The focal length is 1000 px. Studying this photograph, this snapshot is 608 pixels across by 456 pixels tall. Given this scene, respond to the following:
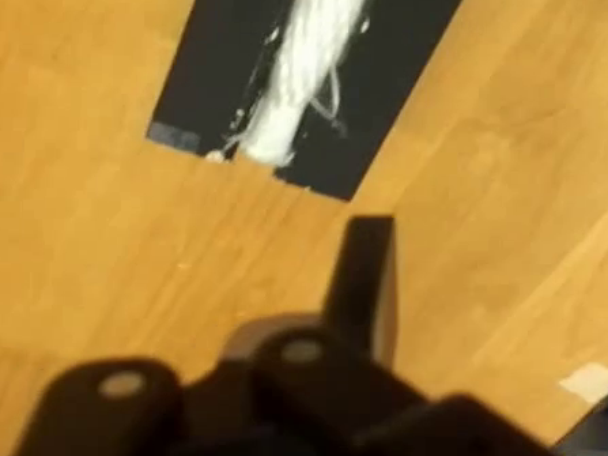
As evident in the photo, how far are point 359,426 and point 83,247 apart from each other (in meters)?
0.352

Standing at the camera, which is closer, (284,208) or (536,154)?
(536,154)

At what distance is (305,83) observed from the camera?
29.7 cm

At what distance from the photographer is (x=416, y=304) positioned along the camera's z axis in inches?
17.46

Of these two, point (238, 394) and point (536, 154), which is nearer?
point (238, 394)

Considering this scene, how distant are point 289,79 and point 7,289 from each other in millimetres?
217

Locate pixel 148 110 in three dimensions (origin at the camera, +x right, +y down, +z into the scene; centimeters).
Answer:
(-5.6, -4.4, 38.7)

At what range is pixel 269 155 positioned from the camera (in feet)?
1.039

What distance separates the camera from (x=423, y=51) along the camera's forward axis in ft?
0.940

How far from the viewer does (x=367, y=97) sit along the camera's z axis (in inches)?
11.79

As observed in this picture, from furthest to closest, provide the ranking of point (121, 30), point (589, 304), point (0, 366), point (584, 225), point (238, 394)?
point (0, 366) → point (589, 304) → point (584, 225) → point (121, 30) → point (238, 394)

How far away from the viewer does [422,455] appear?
0.091 m

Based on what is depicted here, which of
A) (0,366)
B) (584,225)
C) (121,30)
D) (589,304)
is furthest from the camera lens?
(0,366)

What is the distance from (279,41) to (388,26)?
3.2 centimetres

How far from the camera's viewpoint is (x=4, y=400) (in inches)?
20.39

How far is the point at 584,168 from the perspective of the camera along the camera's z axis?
0.380m

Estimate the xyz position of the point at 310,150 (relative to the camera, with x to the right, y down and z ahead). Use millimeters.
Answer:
(3, -24, 315)

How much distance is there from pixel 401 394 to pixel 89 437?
31 mm

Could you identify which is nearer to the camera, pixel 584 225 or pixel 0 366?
pixel 584 225

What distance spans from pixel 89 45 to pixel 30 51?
0.021 metres

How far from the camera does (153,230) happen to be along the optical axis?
430 mm

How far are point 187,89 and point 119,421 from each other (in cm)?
20.9

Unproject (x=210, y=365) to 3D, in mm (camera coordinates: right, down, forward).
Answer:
(-41, 63, 486)
